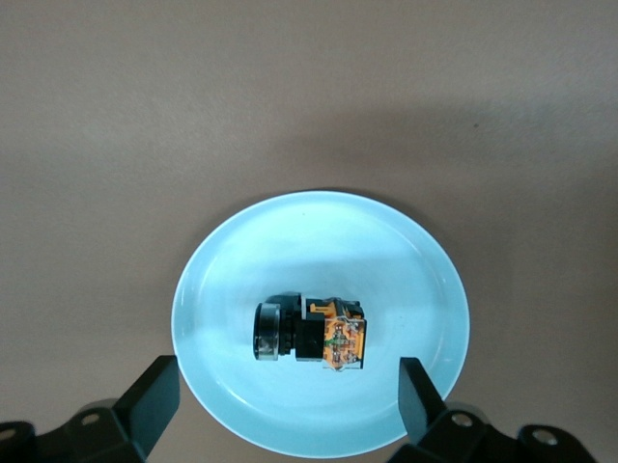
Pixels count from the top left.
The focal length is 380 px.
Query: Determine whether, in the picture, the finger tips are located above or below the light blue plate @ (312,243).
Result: In the picture, the finger tips are below the light blue plate @ (312,243).
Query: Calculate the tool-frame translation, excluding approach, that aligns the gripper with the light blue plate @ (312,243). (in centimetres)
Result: Approximately 1.0 centimetres right and 5.1 centimetres up.
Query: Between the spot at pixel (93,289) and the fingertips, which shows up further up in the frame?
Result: In the frame, the spot at pixel (93,289) appears further up.
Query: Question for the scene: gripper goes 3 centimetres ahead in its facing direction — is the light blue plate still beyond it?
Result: yes
